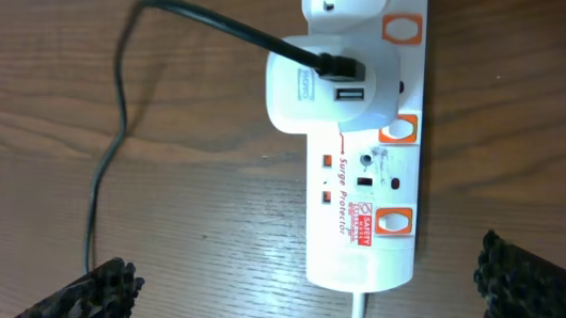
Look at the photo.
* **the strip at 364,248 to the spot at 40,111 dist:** 0.302m
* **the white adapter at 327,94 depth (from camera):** 0.169m
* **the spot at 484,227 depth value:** 0.211m
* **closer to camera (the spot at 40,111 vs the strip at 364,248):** the strip at 364,248
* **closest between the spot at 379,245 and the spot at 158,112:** the spot at 379,245
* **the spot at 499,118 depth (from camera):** 0.200m
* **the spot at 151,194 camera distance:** 0.286m
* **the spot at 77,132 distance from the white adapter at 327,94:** 0.239m
